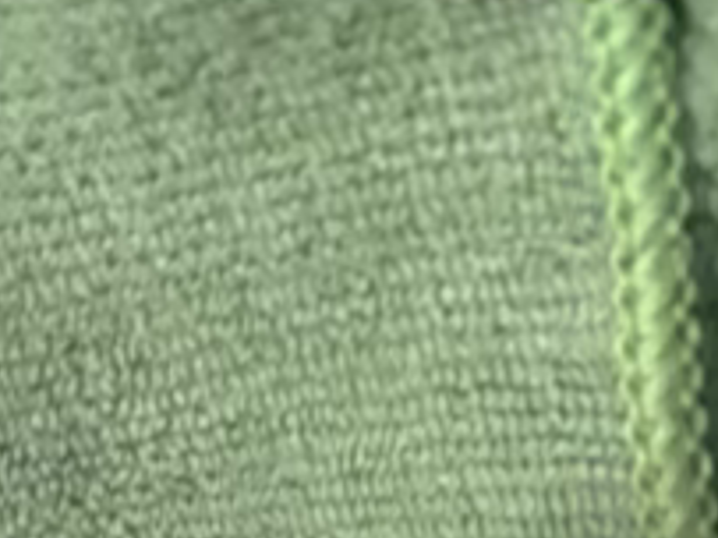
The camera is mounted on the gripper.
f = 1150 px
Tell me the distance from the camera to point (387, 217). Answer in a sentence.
The image puts point (387, 217) at a depth of 8.4 cm.

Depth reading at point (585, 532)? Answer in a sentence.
The distance from the camera to point (585, 532) is 8.2 cm.

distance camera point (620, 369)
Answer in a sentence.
Point (620, 369) has a depth from the camera of 8.0 cm.

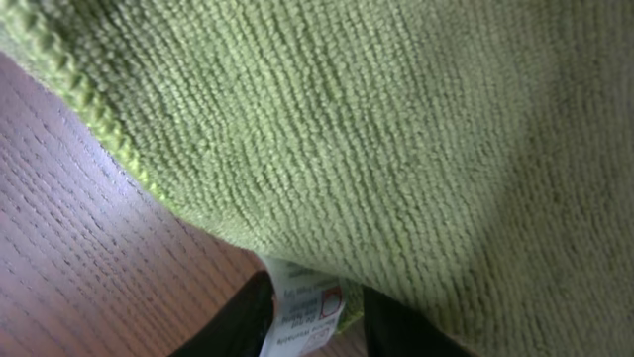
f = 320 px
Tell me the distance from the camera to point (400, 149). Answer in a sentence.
The image puts point (400, 149) at a depth of 6.9 cm.

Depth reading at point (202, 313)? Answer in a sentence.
The distance from the camera to point (202, 313) is 10.5 cm.

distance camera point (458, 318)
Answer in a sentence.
Point (458, 318) has a depth from the camera of 7.5 cm.

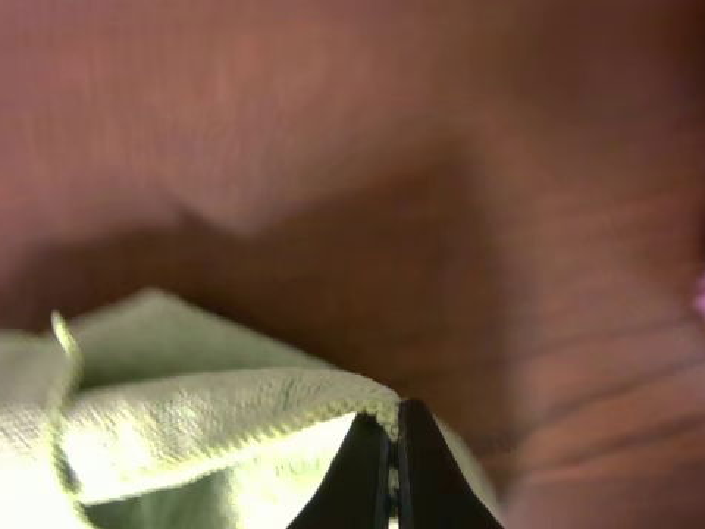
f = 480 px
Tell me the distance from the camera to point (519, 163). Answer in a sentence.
The image puts point (519, 163) at a depth of 17.1 cm.

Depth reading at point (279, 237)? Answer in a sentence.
The distance from the camera to point (279, 237) is 18.7 cm.

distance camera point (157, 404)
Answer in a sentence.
Point (157, 404) has a depth from the camera of 13.3 cm.

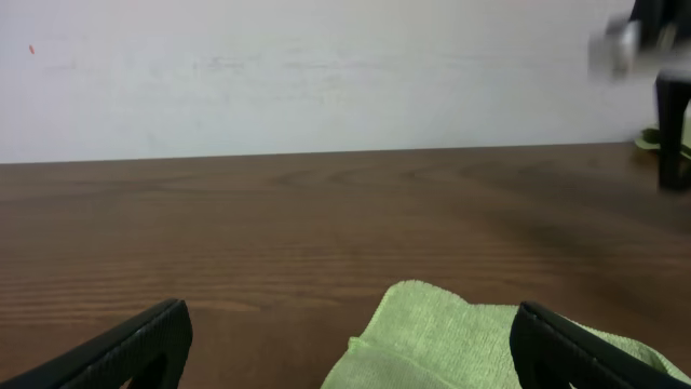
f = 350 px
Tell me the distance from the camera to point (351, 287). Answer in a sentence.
The image puts point (351, 287) at a depth of 34.4 cm.

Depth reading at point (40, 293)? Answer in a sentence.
The distance from the camera to point (40, 293) is 33.0 cm.

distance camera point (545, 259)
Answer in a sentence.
Point (545, 259) has a depth from the camera of 38.4 cm.

